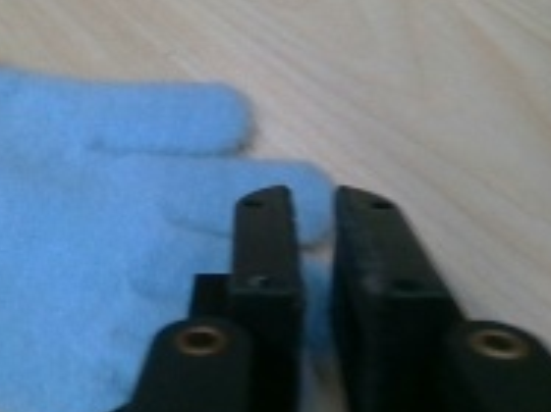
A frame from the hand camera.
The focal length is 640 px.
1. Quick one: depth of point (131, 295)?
0.114 m
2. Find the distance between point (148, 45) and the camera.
0.154 m
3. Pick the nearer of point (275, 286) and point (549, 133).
point (275, 286)
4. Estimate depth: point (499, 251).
0.128 m
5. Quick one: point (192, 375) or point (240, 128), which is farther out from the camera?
point (240, 128)
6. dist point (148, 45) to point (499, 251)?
0.093 m
